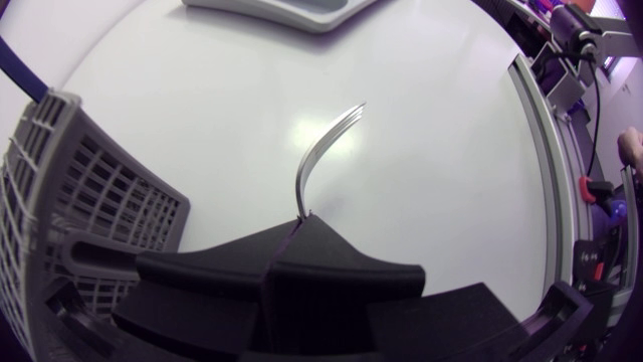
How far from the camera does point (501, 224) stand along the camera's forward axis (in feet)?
0.468

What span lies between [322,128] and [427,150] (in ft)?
0.298

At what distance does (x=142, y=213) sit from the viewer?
0.326 feet

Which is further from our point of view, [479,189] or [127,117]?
[127,117]

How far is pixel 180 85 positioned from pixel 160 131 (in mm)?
60

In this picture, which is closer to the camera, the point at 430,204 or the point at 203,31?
the point at 430,204

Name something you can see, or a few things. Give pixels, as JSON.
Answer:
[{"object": "basket", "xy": [81, 191]}, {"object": "fork", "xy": [313, 154]}]

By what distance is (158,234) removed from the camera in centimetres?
11.4

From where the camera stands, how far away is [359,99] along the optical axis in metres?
0.196

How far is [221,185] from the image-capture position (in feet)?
0.528

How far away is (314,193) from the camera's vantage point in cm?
15.8

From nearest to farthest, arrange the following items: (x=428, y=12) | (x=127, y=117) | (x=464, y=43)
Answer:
1. (x=127, y=117)
2. (x=464, y=43)
3. (x=428, y=12)

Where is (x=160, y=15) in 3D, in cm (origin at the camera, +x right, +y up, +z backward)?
(-31.1, 30.4, -31.3)

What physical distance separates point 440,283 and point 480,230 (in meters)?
0.057

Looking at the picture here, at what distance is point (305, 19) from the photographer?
0.209m

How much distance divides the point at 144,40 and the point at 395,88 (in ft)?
1.321

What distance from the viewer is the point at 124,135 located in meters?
0.184

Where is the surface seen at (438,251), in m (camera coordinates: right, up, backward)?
(0.091, -0.063, -0.138)
